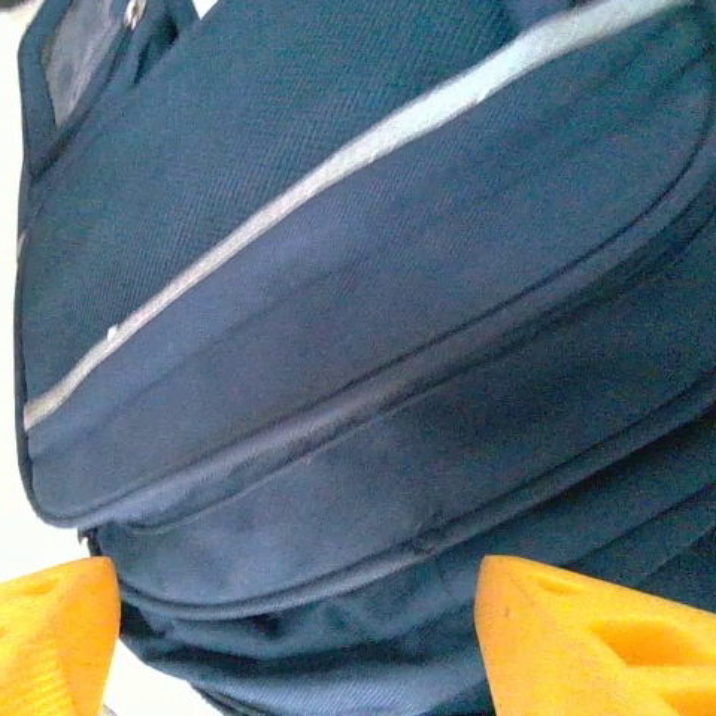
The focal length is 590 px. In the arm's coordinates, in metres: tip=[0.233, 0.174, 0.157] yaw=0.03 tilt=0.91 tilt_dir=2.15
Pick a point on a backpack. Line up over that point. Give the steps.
Backpack: at (394, 284)
Spot straight below the gripper: (436, 569)
Offset right in the image ≈ 0.005 m (measured parallel to the ground, though from here the point appears left of the landing spot)
Offset up in the image ≈ 0.064 m
Image right, in the arm's axes = (cos(yaw), sin(yaw)) = (cos(0.03), sin(0.03)) = (1.000, 0.030)
Image up, in the arm's axes = (-sin(yaw), cos(yaw)) = (-0.030, 1.000)
Move = offset right · image right + offset up · image up = 0.005 · (1.000, 0.030) + 0.064 · (-0.030, 1.000) = (0.003, 0.064) m
Goal = tip + move = (0.233, 0.174) + (0.003, 0.064) = (0.236, 0.238) m
Length of the move = √(0.003² + 0.064²) = 0.064 m
Already lined up (within 0.02 m)? 0.064 ≥ 0.02, so no
